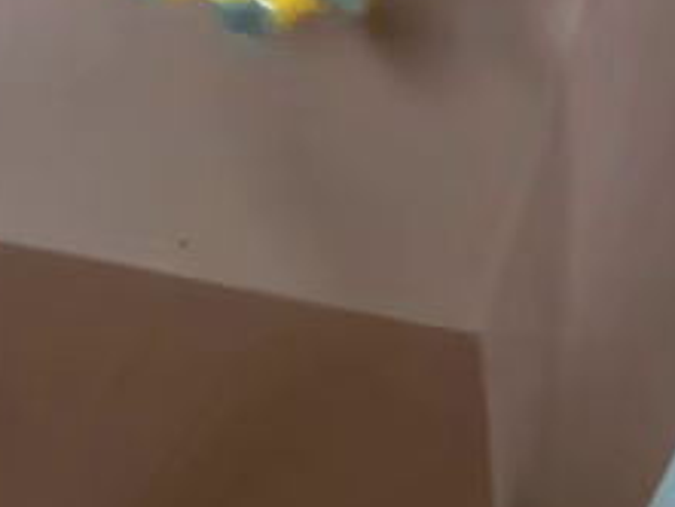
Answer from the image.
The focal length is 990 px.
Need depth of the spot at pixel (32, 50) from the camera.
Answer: 153 millimeters.
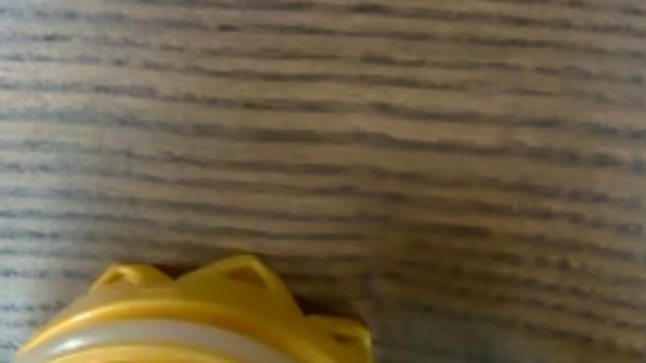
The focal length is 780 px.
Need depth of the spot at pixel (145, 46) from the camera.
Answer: 91 millimeters.
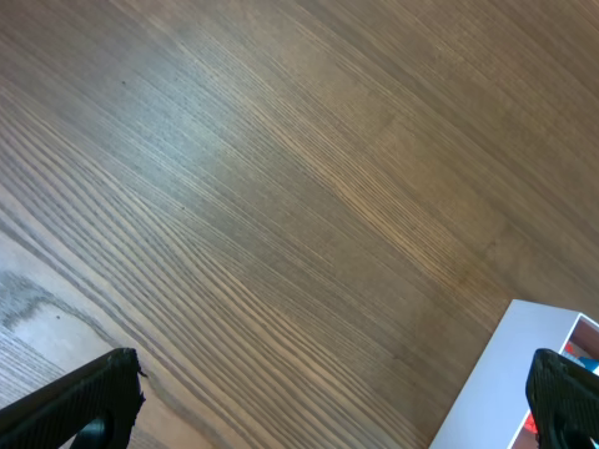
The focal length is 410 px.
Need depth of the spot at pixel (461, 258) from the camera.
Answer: 400 millimeters.
